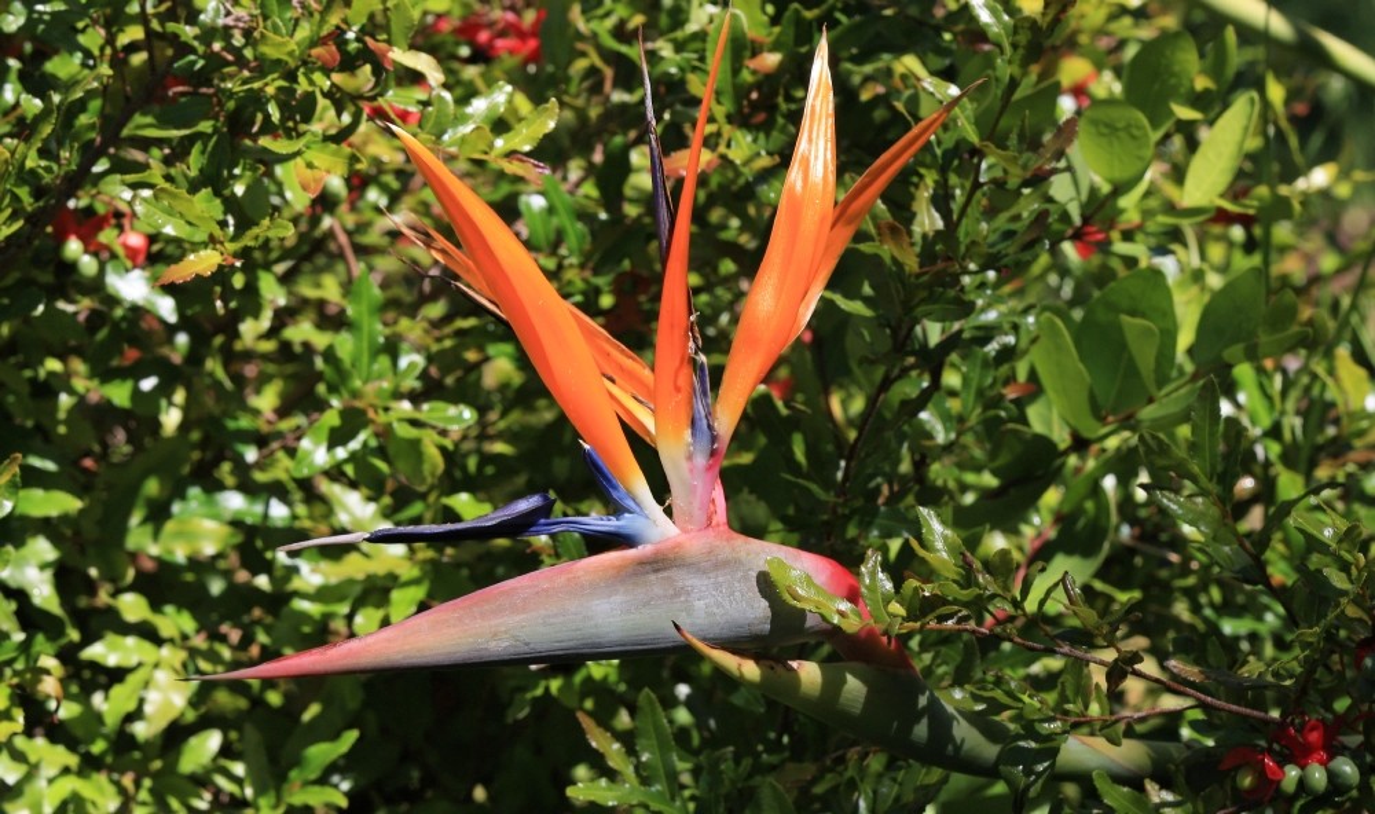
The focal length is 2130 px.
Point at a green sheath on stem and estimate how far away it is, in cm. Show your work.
Pixel: (927, 721)
Endpoints: (679, 630), (1162, 774)
Apparent size = sqrt((1162 - 679)^2 + (774 - 630)^2) = 504 px
True size ≈ 11.9 cm
Depth = focal length * true size / apparent size = 2130 * 11.9 / 504 = 50.3 cm
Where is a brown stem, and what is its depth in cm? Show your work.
Pixel: (1103, 662)
Endpoints: (899, 629), (1282, 719)
Apparent size = sqrt((1282 - 899)^2 + (719 - 629)^2) = 393 px
True size ≈ 9.5 cm
Depth = focal length * true size / apparent size = 2130 * 9.5 / 393 = 51.5 cm
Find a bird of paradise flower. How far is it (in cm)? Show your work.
Pixel: (690, 443)
Endpoints: (402, 134), (835, 725)
Apparent size = sqrt((835 - 402)^2 + (725 - 134)^2) = 733 px
True size ≈ 16.7 cm
Depth = focal length * true size / apparent size = 2130 * 16.7 / 733 = 48.5 cm
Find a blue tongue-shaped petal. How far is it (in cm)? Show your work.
Pixel: (516, 521)
Endpoints: (279, 549), (648, 519)
Apparent size = sqrt((648 - 279)^2 + (549 - 519)^2) = 370 px
True size ≈ 8.4 cm
Depth = focal length * true size / apparent size = 2130 * 8.4 / 370 = 48.4 cm
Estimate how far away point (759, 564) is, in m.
0.479
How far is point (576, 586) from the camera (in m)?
0.463
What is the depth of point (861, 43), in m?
0.682
